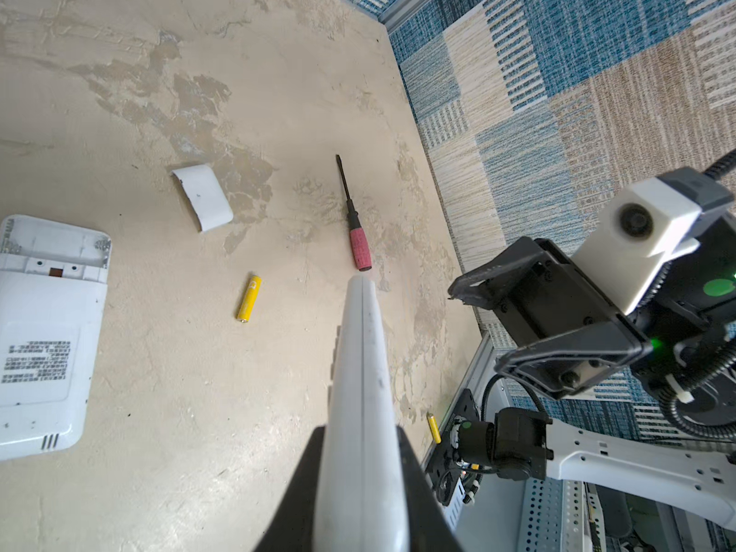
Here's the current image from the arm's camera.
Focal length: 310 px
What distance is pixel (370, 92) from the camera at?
Maybe 55.8 cm.
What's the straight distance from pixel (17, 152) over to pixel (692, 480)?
They're about 71.2 cm apart.
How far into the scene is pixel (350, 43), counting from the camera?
53.9 cm or so.
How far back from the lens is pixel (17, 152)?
Around 18.9 cm.
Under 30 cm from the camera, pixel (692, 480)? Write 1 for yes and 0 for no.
0
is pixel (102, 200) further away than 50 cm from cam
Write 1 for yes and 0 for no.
0
